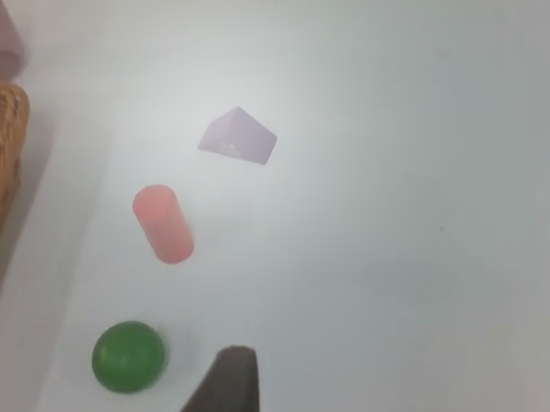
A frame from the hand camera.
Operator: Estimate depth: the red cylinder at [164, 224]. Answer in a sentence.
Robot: The red cylinder at [164, 224] has a depth from the camera of 453 mm.
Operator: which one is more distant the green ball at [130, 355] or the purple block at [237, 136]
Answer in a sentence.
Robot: Of the two, the green ball at [130, 355] and the purple block at [237, 136], the farther is the purple block.
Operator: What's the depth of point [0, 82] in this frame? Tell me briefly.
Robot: Point [0, 82] sits 522 mm from the camera.
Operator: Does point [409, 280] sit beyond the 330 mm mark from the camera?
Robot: yes
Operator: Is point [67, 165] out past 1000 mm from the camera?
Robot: no
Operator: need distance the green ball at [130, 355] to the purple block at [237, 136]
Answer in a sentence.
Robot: The direct distance between the green ball at [130, 355] and the purple block at [237, 136] works out to 186 mm.
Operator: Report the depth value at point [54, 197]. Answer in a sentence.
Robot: The estimated depth of point [54, 197] from the camera is 541 mm.
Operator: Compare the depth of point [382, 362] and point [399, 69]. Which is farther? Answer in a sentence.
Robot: Given point [382, 362] and point [399, 69], the farther one from the lens is point [399, 69].
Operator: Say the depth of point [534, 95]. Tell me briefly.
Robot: From the lens, point [534, 95] is about 552 mm away.
